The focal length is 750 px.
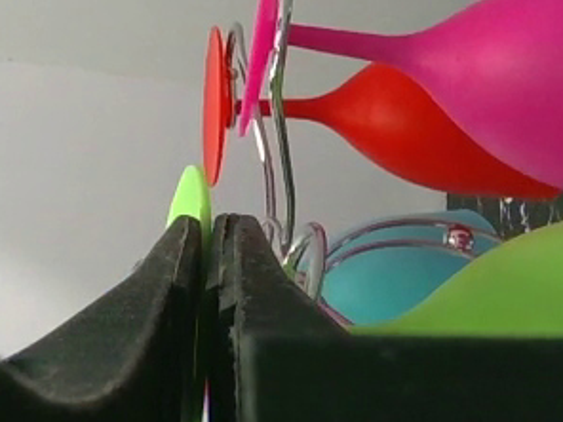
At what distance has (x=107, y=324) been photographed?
89 millimetres

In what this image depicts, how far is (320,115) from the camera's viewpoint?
13.81 inches

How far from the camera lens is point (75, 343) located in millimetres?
82

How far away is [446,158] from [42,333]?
51.9 cm

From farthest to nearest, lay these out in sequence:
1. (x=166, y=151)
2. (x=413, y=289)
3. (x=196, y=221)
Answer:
(x=166, y=151) → (x=413, y=289) → (x=196, y=221)

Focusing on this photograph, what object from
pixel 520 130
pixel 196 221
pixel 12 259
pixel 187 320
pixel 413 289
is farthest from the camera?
pixel 12 259

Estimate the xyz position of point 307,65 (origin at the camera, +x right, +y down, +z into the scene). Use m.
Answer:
(0.025, -0.143, 0.725)

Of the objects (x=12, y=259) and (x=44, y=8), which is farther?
(x=12, y=259)

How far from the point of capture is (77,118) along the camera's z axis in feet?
2.500

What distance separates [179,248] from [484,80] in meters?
0.154

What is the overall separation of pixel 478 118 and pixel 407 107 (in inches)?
3.52

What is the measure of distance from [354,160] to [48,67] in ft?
1.134

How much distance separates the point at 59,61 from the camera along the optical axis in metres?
0.751

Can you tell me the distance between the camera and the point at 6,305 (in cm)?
72.6

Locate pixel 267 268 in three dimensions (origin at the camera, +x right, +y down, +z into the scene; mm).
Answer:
(-2, 8, 111)

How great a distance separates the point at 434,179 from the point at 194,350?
0.277m

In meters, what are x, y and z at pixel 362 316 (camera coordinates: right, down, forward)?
(0.040, 0.052, 0.382)

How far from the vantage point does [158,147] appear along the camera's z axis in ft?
2.564

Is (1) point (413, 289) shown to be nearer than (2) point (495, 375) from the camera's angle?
No

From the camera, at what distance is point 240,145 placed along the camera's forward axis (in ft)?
2.650

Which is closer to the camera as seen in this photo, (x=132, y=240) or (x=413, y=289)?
(x=413, y=289)

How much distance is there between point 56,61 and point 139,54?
0.321 ft

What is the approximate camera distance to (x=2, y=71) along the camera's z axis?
0.747m
